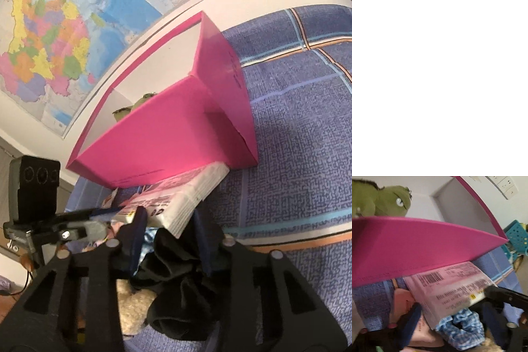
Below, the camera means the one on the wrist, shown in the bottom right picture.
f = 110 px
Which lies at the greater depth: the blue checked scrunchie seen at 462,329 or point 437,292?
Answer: Point 437,292, by depth.
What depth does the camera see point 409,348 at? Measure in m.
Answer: I'd estimate 0.085 m.
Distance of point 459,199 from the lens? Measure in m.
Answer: Close to 0.237 m.
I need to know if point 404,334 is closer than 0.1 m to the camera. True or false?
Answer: True
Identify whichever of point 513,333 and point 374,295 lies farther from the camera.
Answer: It's point 374,295.
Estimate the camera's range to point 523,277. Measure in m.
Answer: Depth: 1.101 m.
